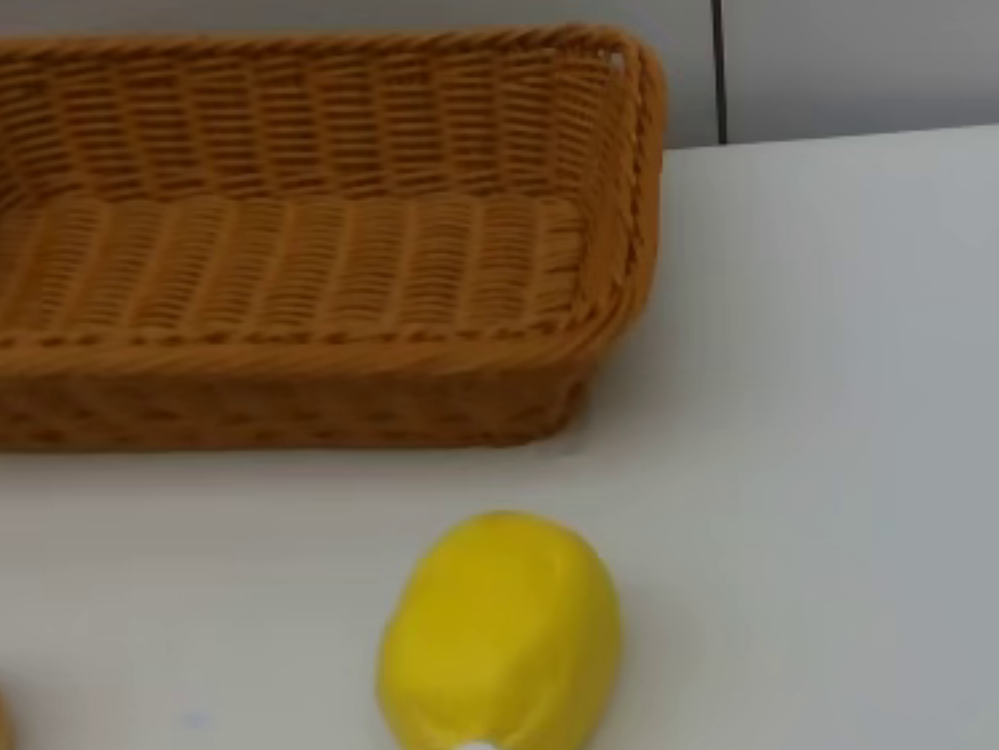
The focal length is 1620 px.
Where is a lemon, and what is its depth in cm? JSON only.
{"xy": [503, 625], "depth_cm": 44.0}
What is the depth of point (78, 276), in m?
0.638
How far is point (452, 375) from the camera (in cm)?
49.6
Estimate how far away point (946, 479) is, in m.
0.548
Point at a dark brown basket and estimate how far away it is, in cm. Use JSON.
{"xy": [153, 244], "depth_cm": 65.0}
